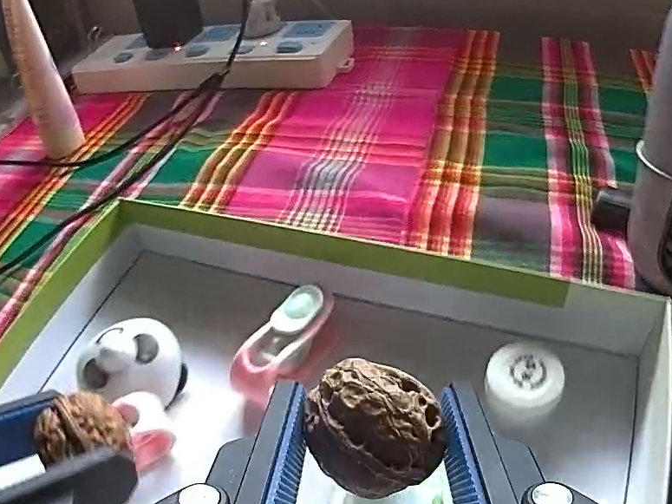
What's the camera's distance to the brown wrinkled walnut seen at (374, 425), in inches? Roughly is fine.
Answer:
about 4 inches
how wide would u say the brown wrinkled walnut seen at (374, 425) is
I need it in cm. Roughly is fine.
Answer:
about 3 centimetres
